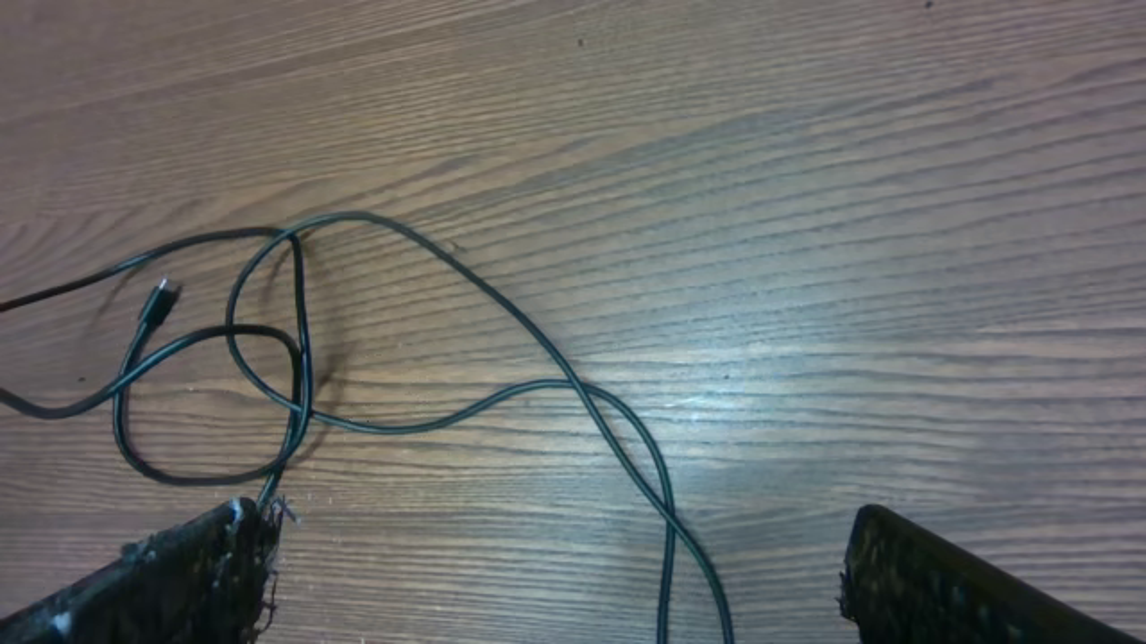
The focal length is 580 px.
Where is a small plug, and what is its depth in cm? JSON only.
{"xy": [165, 294], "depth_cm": 35.4}
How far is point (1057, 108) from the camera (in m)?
0.261
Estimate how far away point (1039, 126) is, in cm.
26.1
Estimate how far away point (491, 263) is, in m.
0.311
